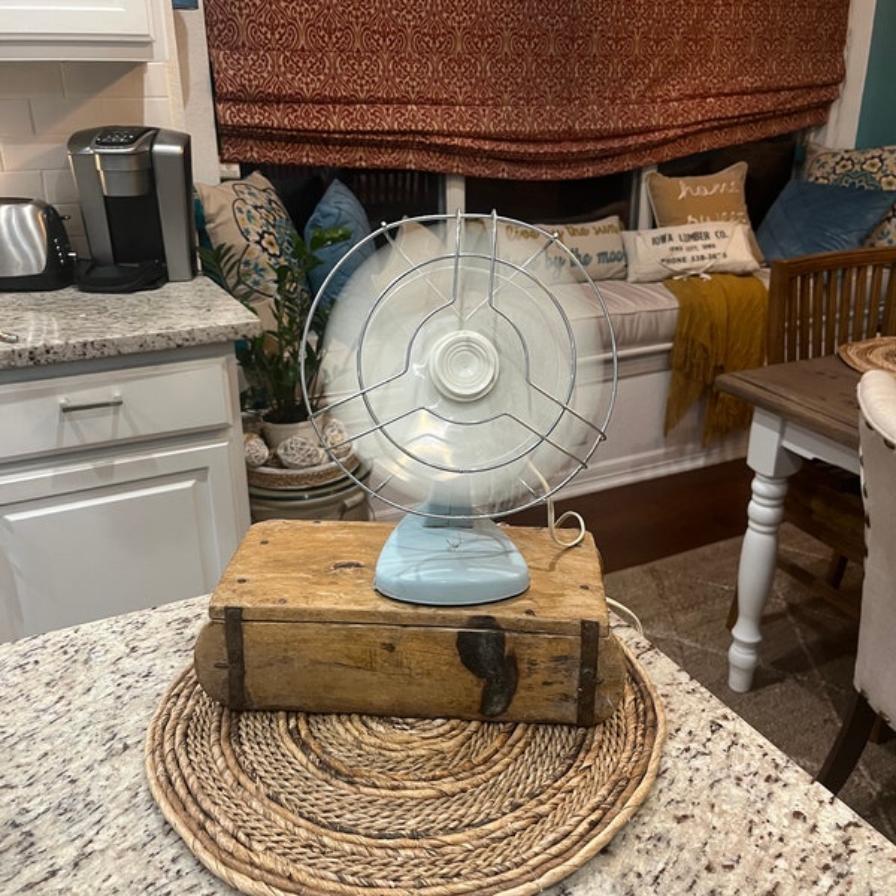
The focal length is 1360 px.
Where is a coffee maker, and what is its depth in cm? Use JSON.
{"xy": [135, 206], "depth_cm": 228.2}
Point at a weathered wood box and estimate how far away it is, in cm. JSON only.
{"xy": [397, 645], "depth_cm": 126.1}
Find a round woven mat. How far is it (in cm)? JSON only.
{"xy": [397, 796], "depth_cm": 120.2}
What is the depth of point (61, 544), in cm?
208.2
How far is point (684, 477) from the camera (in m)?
3.364
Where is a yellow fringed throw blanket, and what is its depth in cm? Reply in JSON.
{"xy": [716, 347], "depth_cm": 320.1}
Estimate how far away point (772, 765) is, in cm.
123.5
